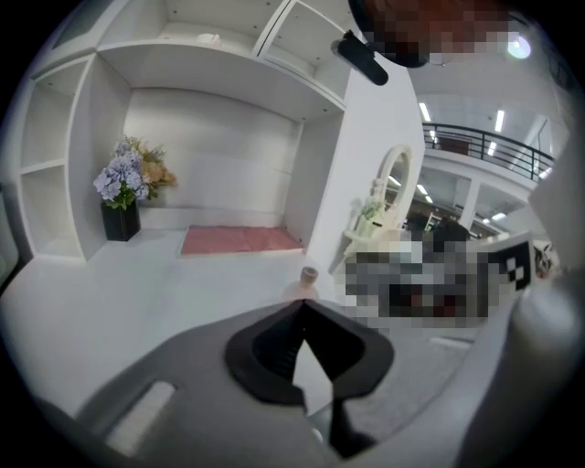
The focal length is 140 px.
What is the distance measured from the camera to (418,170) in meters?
1.354

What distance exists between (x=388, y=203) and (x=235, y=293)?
1575 millimetres

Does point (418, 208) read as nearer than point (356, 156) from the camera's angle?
No

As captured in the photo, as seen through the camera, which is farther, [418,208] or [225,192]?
[418,208]

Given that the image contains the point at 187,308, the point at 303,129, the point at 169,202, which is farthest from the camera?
the point at 303,129

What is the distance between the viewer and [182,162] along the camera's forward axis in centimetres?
39.7

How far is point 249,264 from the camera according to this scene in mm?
386

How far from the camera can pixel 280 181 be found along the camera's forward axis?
0.627m

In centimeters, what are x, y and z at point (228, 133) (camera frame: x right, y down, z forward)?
(-25.6, -38.2, 43.9)

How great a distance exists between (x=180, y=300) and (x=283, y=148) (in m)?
0.653

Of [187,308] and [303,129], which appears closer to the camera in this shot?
[187,308]

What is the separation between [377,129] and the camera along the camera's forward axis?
76.7cm

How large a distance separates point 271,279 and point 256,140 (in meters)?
0.538

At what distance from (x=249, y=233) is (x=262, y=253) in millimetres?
148

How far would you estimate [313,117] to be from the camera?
18.14 inches

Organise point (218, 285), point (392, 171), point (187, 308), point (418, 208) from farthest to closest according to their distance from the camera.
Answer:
point (418, 208), point (392, 171), point (218, 285), point (187, 308)

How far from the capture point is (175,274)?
0.854 ft

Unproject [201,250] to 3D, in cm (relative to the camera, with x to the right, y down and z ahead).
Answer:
(-27.8, 5.6, 36.3)

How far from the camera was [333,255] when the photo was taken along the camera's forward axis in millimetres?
1059

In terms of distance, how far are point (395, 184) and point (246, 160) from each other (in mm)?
1491

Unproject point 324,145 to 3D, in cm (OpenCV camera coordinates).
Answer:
(10.3, -30.7, 43.7)

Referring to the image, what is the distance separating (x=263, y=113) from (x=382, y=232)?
3.995 ft

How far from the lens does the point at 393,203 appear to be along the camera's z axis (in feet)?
4.352
